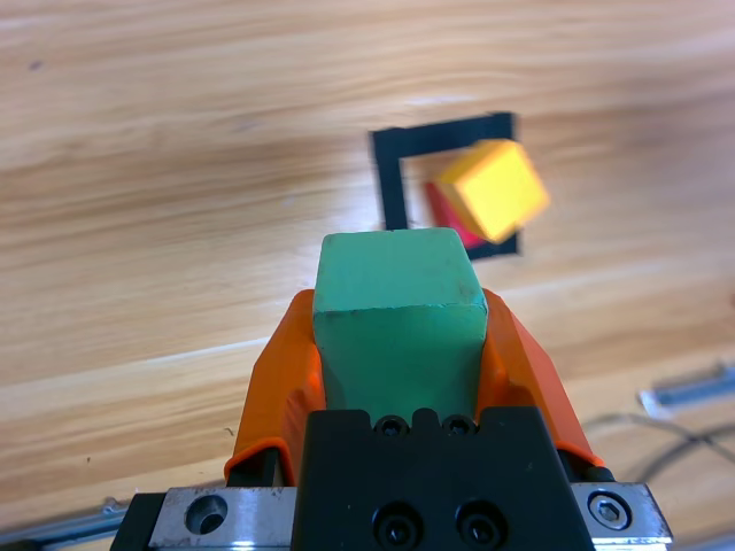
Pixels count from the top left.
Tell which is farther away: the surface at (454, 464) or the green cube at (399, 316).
The green cube at (399, 316)

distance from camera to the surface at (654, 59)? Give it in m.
0.311 metres

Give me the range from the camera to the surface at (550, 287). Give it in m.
0.350 metres

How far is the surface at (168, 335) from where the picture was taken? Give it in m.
0.315 metres

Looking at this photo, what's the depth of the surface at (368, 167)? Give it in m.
0.304 metres

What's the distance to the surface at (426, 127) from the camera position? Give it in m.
0.302 metres

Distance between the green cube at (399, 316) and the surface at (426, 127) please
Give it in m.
0.222 metres

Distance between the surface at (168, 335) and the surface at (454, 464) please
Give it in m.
0.287 metres

